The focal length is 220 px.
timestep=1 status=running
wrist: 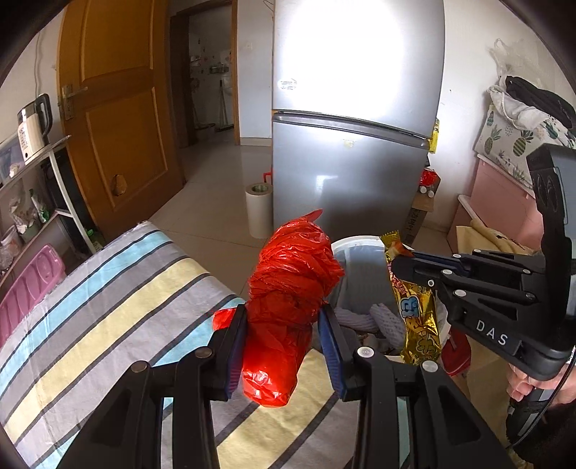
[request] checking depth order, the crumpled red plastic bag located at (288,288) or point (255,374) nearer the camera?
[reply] point (255,374)
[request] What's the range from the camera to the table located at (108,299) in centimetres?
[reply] 22.5
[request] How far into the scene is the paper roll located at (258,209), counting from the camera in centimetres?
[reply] 97.7
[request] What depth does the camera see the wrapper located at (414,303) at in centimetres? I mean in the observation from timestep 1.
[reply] 14.1
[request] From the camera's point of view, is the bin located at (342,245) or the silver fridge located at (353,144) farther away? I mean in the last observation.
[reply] silver fridge
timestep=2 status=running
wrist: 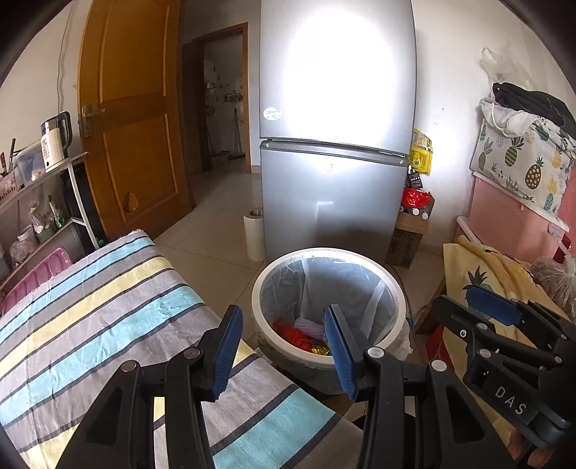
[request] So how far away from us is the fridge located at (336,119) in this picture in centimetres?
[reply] 54.2
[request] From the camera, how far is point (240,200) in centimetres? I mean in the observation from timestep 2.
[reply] 184.1
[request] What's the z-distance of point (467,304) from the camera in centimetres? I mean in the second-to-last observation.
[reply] 8.1
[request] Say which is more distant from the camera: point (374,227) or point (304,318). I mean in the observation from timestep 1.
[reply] point (374,227)
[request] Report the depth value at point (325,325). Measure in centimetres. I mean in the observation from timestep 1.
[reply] 10.1
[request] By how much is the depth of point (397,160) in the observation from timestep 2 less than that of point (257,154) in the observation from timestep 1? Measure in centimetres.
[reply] 150.7
